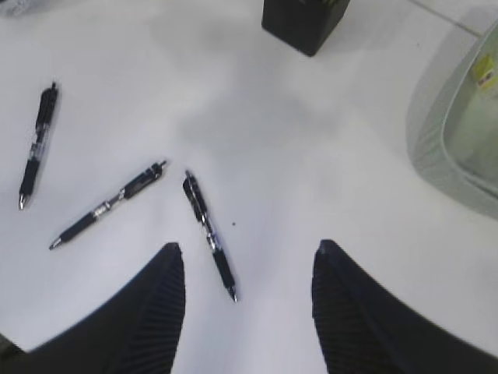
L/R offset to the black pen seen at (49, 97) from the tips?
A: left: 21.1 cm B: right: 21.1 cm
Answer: A
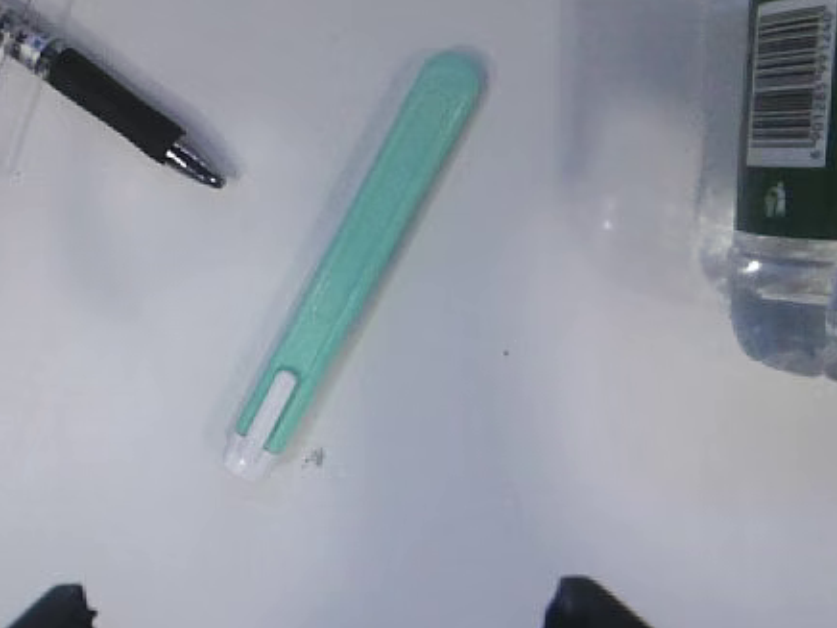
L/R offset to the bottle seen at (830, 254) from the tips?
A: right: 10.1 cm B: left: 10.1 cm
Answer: A
